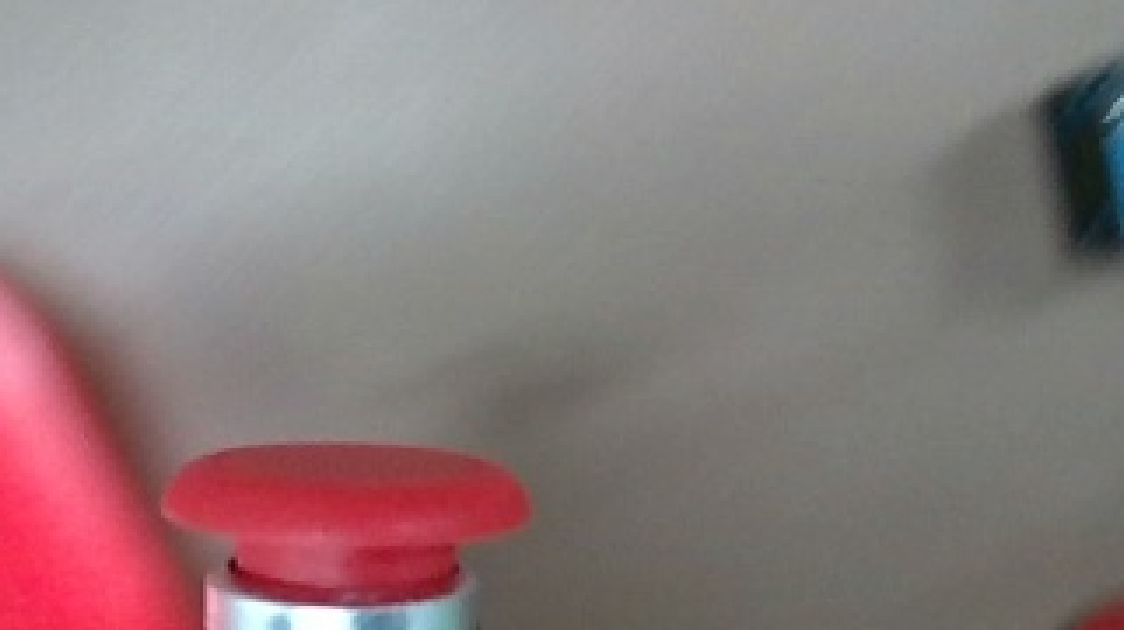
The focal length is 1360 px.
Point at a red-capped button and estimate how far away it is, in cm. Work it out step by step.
Location: (330, 519)
Opposite edges: (169, 521), (523, 521)
Size in the image = 523 − 169 = 354 px
Real size ≈ 3.9 cm
Depth = focal length × real size / size in the image = 1360 × 3.9 / 354 = 15.0 cm
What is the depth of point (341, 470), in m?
0.153
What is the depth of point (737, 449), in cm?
26.6
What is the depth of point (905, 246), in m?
0.266
